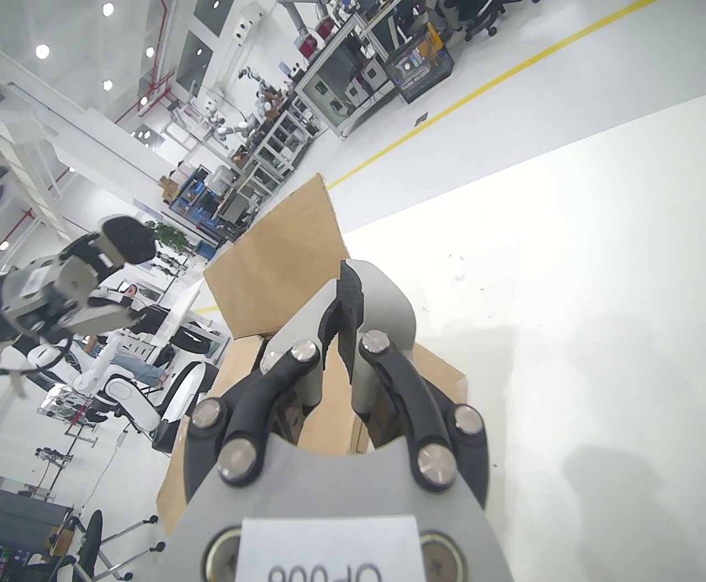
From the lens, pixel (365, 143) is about 2.830 metres away.
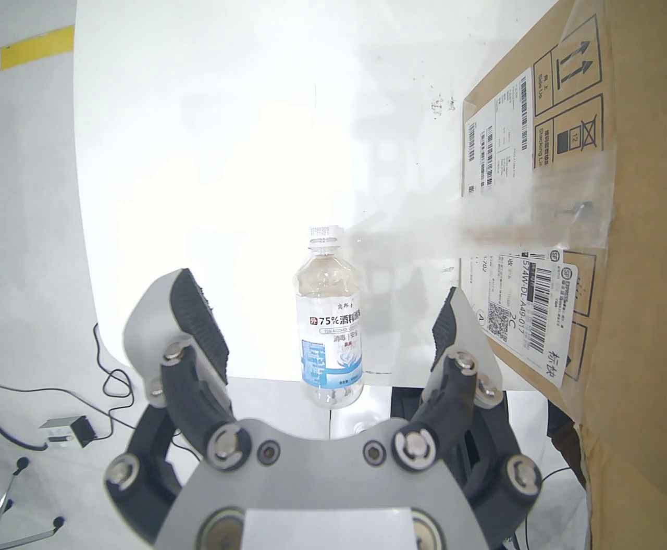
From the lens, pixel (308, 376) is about 0.234 metres away.
